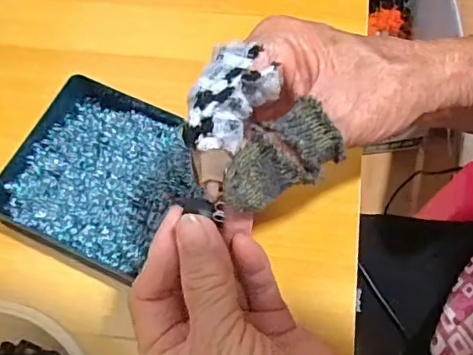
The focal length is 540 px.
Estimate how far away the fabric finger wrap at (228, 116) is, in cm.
23.2
